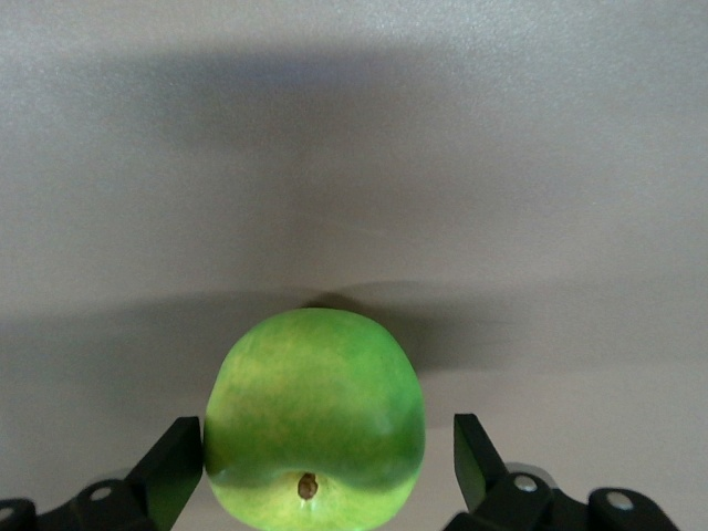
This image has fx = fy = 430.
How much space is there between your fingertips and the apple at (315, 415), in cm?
4.1 centimetres
